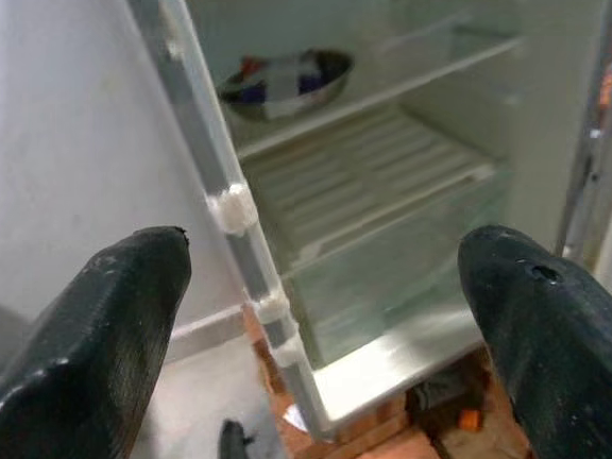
Between the spot at pixel (55,55) and the spot at pixel (97,191), the nearer to the camera turns out to be the spot at pixel (55,55).
From the lens, the spot at pixel (182,386) is about 94 cm away.
In this image, the depth of the spot at pixel (19,98) is roughly 62 cm.
Of the spot at pixel (373,149) and the spot at pixel (295,379), the camera is closer to the spot at pixel (295,379).
